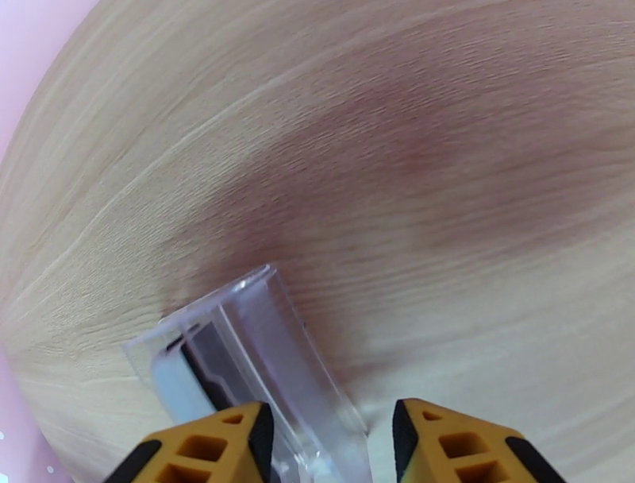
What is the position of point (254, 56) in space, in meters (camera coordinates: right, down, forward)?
(-0.036, -0.093, 0.138)

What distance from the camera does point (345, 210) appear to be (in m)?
0.14

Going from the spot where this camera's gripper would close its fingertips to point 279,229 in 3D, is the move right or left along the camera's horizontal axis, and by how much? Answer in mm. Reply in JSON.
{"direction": "left", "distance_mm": 24}

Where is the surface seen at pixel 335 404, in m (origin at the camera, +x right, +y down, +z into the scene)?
(0.003, 0.075, 0.151)

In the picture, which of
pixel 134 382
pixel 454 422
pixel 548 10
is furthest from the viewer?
pixel 134 382

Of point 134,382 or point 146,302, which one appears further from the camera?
point 134,382

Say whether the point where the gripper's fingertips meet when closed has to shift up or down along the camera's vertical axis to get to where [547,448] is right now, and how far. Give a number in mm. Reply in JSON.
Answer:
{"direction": "down", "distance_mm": 60}

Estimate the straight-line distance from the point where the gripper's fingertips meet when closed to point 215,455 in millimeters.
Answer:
38

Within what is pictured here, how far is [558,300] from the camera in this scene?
0.382 ft

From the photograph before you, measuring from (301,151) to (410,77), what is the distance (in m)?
0.06

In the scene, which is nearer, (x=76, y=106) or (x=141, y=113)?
(x=141, y=113)

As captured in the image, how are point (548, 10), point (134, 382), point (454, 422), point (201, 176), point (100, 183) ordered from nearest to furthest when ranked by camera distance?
point (454, 422) → point (548, 10) → point (201, 176) → point (100, 183) → point (134, 382)

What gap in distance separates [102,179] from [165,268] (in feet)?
0.28

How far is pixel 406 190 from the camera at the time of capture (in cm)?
13.0

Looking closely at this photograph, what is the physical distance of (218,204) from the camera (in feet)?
0.52

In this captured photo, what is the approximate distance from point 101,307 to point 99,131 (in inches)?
5.16

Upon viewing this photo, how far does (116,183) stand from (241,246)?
107 mm

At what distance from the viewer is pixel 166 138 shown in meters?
0.16

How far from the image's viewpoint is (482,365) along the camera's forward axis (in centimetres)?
13.1

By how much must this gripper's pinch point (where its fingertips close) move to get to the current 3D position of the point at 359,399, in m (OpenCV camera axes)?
(0.012, 0.025, 0.063)

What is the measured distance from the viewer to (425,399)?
0.466 feet

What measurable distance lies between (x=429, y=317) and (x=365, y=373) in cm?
4.1

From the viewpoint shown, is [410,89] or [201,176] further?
[201,176]

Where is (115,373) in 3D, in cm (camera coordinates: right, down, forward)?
(-17.9, 10.4, 22.0)

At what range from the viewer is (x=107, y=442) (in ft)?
0.89

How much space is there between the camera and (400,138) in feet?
0.42

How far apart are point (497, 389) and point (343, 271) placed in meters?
0.09
